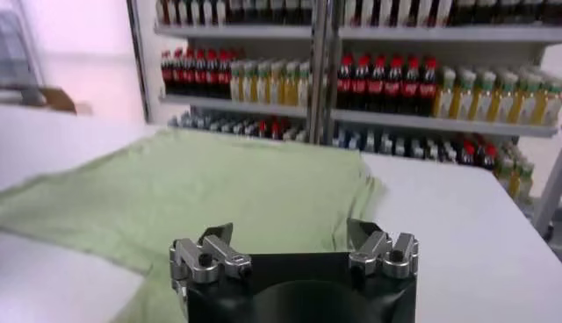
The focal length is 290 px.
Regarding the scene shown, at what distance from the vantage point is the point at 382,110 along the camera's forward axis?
39.84 inches

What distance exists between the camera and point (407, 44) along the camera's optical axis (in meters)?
1.036

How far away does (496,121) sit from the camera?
91.8 centimetres

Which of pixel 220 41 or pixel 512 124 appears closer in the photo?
pixel 512 124

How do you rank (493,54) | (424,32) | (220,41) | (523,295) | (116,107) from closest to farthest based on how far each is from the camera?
(523,295), (424,32), (493,54), (220,41), (116,107)

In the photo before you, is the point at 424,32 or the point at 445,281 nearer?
the point at 445,281

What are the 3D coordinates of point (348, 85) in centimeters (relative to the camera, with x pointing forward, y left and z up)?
(100.4, -22.1, 27.4)

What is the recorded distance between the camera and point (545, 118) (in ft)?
2.905

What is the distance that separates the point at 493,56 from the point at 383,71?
406mm

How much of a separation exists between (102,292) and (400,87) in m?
0.963

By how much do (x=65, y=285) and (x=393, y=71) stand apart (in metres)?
0.975

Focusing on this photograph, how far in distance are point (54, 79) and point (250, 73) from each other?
2.321m

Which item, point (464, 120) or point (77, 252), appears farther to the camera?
point (464, 120)

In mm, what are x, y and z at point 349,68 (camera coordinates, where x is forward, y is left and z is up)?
(978, -218, 323)

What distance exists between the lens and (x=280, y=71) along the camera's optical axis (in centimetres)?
108.0

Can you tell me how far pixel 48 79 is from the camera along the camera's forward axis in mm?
2488

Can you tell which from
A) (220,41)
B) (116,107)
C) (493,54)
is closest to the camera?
(493,54)

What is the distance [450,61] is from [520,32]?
0.249 meters

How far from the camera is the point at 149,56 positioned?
2.099 m

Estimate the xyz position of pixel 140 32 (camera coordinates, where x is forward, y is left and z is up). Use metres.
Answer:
(2.026, 1.004, 0.932)

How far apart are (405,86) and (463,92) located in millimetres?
173

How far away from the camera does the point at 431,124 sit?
957 mm

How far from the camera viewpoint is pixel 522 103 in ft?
2.924
